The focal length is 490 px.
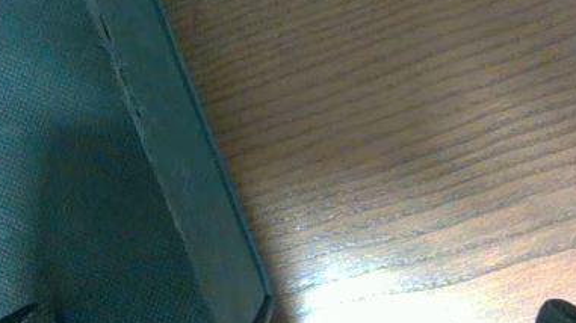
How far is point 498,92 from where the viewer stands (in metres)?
0.18

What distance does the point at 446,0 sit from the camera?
0.18 m

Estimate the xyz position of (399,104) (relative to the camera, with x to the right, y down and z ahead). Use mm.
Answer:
(41, -21, 178)

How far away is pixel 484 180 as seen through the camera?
0.573 feet

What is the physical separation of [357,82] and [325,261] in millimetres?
66

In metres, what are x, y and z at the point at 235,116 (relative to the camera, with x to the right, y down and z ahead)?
(-0.020, -0.017, 0.182)

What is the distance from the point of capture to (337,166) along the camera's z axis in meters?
0.18

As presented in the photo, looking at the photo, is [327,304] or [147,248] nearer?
[147,248]

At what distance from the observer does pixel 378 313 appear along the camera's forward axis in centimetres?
17.5

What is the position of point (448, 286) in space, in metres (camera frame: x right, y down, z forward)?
(0.057, 0.044, 0.174)

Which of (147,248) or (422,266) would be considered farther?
(422,266)

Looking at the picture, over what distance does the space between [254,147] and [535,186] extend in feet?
0.33

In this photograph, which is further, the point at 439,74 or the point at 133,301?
the point at 439,74

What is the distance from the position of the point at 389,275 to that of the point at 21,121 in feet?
0.42

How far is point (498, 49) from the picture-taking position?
0.18 metres

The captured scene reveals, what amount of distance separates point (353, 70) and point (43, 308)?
0.419ft

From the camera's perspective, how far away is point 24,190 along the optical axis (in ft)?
0.32

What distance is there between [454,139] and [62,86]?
131mm

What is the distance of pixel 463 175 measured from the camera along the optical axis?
0.17 m

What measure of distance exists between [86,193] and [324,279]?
10.2 cm

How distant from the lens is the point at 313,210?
17.8 centimetres
